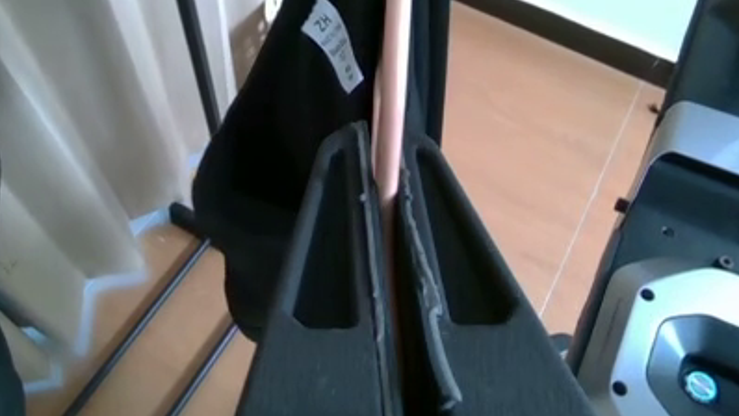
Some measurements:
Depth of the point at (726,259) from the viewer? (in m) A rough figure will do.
~0.4 m.
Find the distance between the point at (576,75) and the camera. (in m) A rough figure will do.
~1.6 m.
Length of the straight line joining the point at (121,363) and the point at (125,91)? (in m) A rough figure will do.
~0.5 m.
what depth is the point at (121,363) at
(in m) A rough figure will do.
~1.2 m.
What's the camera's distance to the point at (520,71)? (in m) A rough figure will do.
~1.6 m.
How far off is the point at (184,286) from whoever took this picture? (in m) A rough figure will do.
~1.2 m.
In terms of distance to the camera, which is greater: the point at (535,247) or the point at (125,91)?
The point at (535,247).
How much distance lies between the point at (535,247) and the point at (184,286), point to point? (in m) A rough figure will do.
~0.8 m.
